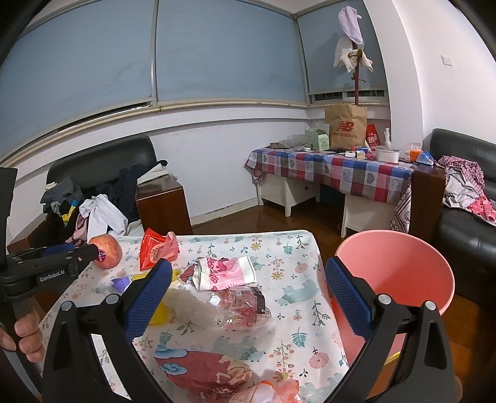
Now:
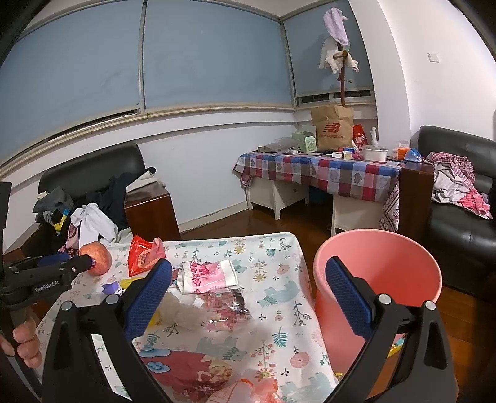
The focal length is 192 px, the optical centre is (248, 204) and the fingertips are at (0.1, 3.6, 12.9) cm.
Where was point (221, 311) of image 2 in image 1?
[240, 309]
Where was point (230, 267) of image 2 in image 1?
[249, 264]
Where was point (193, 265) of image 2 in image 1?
[210, 261]
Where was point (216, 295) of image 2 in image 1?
[236, 294]
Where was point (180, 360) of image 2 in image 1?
[197, 361]
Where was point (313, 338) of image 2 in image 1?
[332, 339]
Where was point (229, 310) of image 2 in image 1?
[248, 308]
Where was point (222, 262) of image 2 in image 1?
[240, 258]
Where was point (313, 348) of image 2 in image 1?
[332, 348]
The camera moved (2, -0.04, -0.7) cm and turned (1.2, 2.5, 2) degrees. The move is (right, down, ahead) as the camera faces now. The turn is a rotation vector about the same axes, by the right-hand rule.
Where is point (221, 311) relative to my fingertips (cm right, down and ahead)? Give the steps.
Same point in image 1: (240, 309)
Lens distortion: too large to triangulate
Depth by eye ~ 20.3 cm
Right of the camera ~ -3.3 cm
Down from the camera ~ 12.8 cm
Offset = (right, down, depth) - fingertips = (-3.3, 12.8, 20.3) - (0.1, 3.6, 12.9) = (-3.4, 9.2, 7.4) cm
Would closing now pinch that exact spot? no
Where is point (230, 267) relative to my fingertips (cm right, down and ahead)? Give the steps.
Same point in image 1: (249, 264)
Lens distortion: small
With the camera's turn undone = (249, 264) rotated by (-1.2, -2.5, -2) degrees = (243, 269)
Parallax in x = 243 - 230 = 13 px
Pixels from centre = 243 - 248 = -5 px
Depth = (focal length * move right - pixels from centre * move ahead) / parallax = (192 * 2 - (-5) * (-0.7)) / 13 = (384 - 3.5) / 13 = 380.5 / 13 = 29.3 cm
Right of the camera ~ -2.9 cm
Down from the camera ~ 10.0 cm
Offset = (right, down, depth) - fingertips = (-2.9, 10.0, 29.3) - (0.1, 3.6, 12.9) = (-3.0, 6.4, 16.4) cm
Would closing now pinch that exact spot? no
